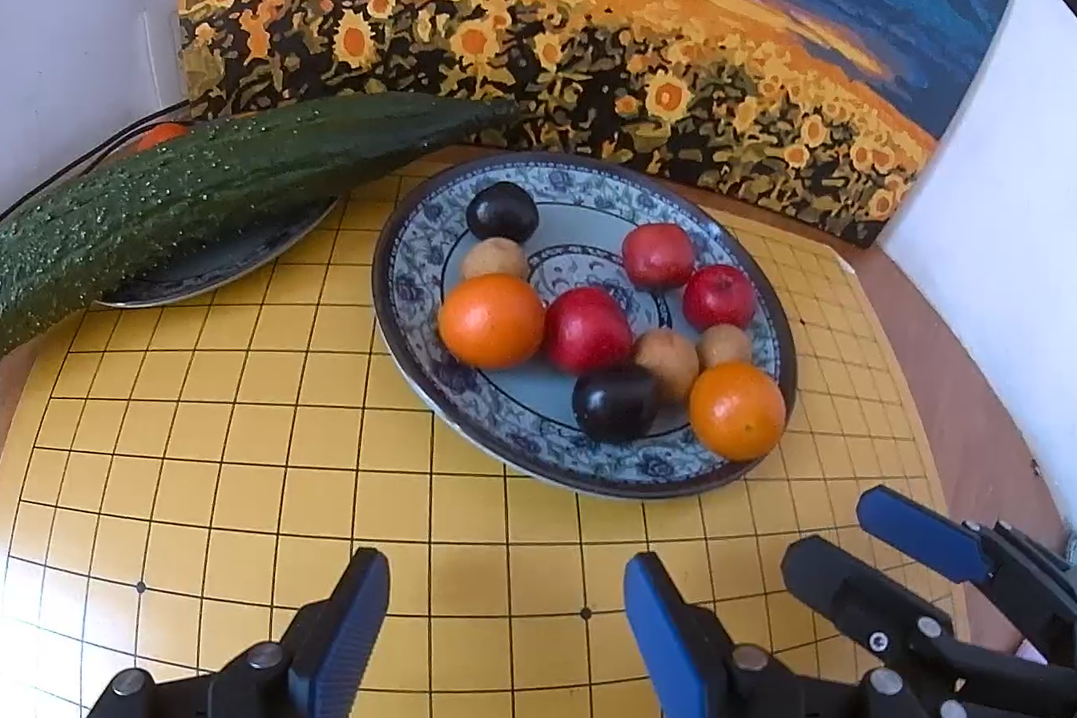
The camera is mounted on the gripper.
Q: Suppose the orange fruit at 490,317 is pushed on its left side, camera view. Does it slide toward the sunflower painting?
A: Yes
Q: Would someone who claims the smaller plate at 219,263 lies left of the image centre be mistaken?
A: No
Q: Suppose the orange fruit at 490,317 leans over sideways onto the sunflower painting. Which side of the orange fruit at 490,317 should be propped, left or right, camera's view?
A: Right
